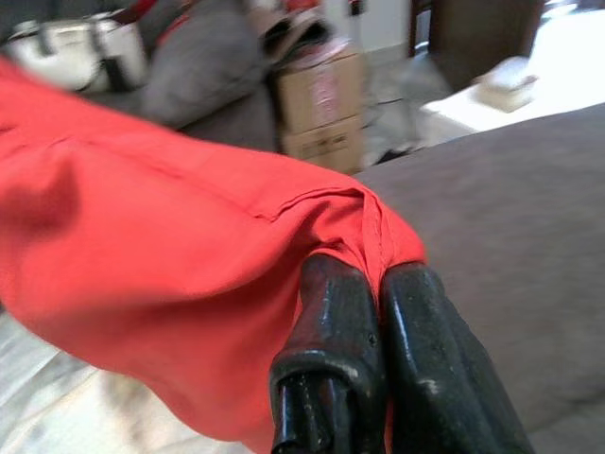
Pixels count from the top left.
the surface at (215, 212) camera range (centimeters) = 11
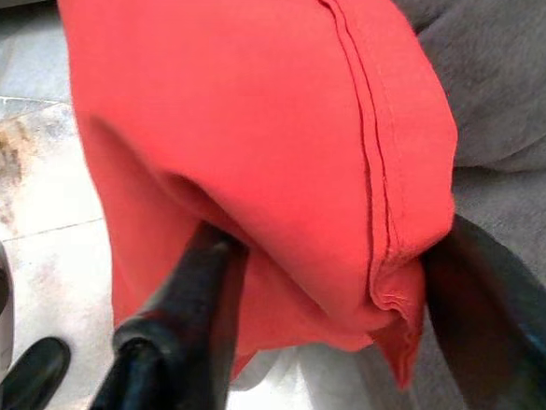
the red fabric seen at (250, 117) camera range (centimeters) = 8
